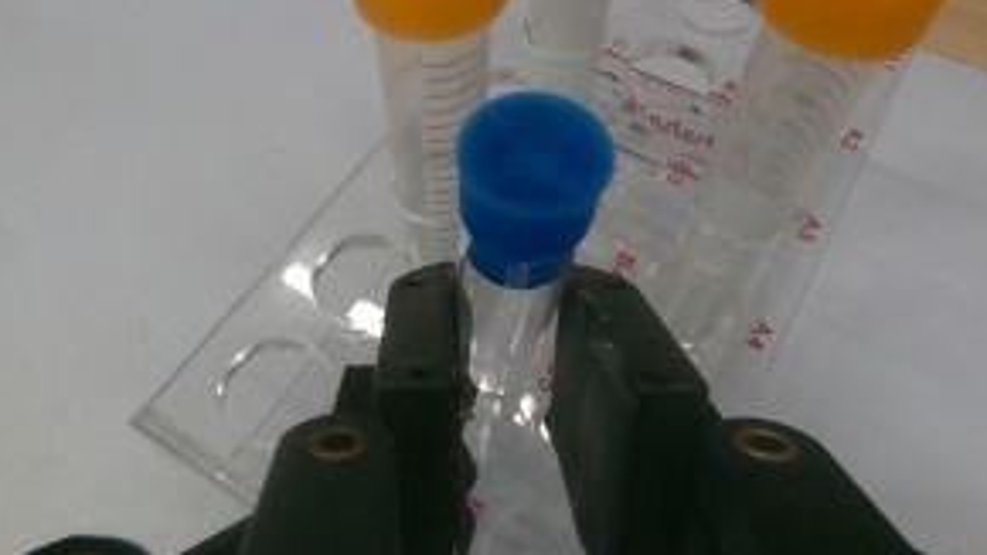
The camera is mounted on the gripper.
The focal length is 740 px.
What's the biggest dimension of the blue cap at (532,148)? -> 2.1 cm
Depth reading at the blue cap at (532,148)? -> 7.4 cm
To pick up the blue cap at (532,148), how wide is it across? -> 1.4 cm
